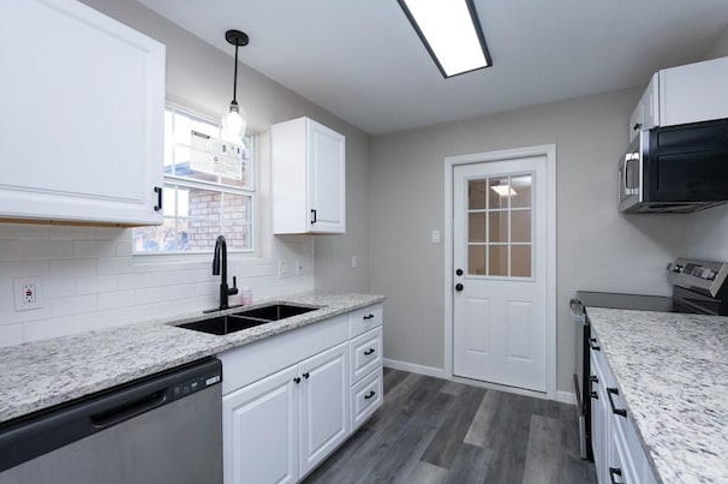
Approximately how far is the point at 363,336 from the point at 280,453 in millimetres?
873

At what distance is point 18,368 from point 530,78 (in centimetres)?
311

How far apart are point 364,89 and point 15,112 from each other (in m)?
2.07

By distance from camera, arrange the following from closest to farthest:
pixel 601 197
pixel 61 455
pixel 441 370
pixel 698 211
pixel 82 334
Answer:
pixel 61 455
pixel 82 334
pixel 698 211
pixel 601 197
pixel 441 370

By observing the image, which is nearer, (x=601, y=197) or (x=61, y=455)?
(x=61, y=455)

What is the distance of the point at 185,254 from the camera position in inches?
79.0

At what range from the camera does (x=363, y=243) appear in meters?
3.63

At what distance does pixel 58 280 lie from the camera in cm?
144

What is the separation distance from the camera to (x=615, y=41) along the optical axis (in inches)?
81.2

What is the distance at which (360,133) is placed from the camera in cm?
364

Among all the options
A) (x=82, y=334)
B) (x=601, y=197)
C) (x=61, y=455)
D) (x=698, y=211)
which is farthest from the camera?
(x=601, y=197)

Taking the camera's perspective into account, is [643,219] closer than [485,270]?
Yes

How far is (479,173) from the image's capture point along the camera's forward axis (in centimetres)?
326

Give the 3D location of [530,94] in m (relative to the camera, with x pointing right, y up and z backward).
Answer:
(1.30, 1.16, -2.77)

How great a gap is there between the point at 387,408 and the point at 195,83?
260 cm

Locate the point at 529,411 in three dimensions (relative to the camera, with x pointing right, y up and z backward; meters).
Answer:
(1.27, -1.31, -2.71)

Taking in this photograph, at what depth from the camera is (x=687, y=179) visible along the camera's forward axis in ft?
5.85

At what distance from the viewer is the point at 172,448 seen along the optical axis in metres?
1.16

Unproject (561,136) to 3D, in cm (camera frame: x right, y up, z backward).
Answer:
(162, 86, -290)

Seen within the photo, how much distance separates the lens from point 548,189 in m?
2.94

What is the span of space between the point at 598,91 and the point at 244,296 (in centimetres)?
301

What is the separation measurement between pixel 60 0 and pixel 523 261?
3.24 m

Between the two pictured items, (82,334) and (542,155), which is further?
(542,155)
